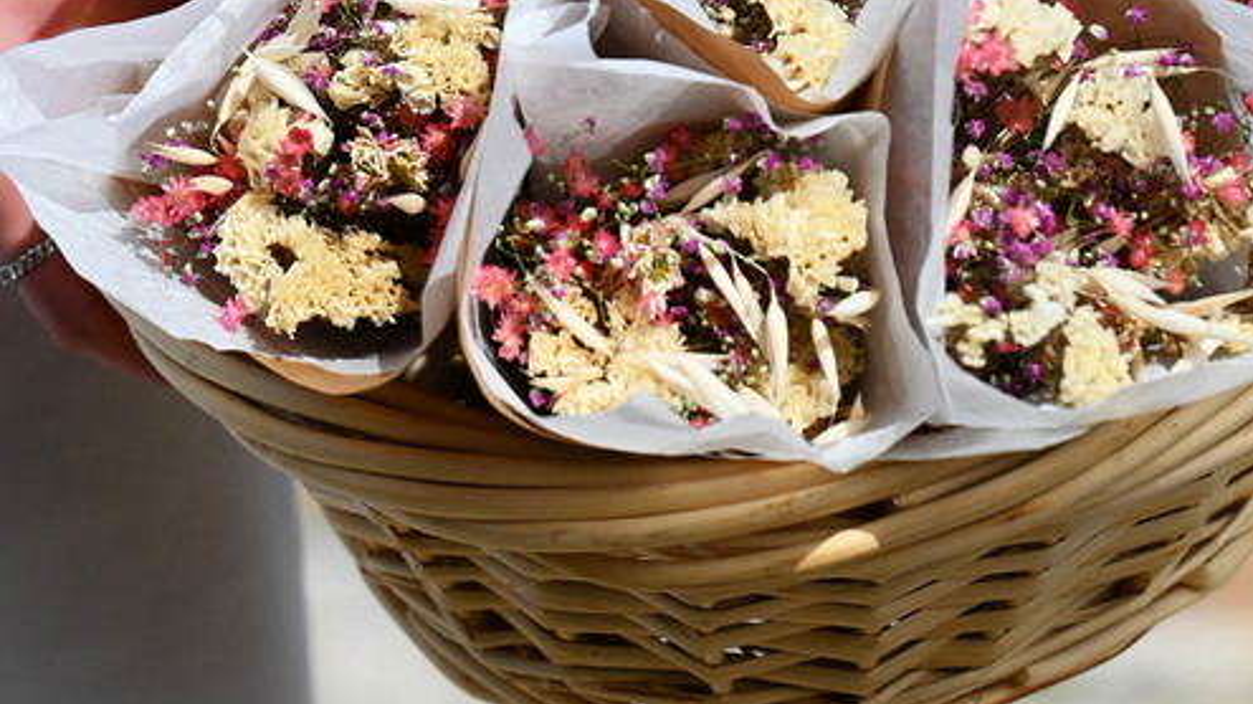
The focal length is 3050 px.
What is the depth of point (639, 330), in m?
0.736
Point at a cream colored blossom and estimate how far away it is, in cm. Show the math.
Pixel: (312, 269)
Edges: (216, 244), (413, 297)
Size in the image = sqrt((413 - 216)^2 + (297 - 244)^2) = 204 px
Actual size: about 5.0 cm
Depth = focal length * actual size / size in the image = 3050 * 5.0 / 204 = 74.8 cm
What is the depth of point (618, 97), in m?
0.737
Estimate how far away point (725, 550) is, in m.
0.740
